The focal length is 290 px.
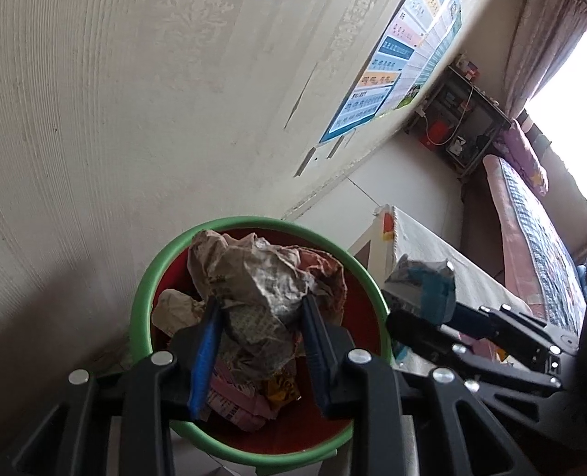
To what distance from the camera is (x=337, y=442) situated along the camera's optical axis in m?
0.195

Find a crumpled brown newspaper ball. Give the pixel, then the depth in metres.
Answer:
[261, 275], 0.112 metres

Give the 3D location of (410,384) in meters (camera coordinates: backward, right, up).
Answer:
(-0.074, 0.037, -0.045)

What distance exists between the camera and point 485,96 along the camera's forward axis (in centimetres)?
172.4

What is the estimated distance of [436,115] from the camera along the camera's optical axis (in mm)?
2085

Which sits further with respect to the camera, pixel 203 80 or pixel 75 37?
pixel 203 80

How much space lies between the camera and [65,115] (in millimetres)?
121

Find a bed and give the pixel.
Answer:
(544, 238)

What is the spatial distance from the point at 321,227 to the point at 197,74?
88.9cm

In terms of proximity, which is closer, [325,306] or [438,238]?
[325,306]

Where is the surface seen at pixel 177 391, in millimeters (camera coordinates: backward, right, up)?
(-64, -30, -42)

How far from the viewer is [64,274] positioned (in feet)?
0.716

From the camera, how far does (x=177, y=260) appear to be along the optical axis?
0.236 m

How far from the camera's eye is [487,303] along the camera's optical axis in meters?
0.463

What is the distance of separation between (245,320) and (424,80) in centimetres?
160.3

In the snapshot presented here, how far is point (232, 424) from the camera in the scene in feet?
0.938

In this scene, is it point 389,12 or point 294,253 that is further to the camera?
point 389,12

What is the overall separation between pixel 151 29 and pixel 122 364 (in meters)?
0.628

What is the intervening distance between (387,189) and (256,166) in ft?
3.823
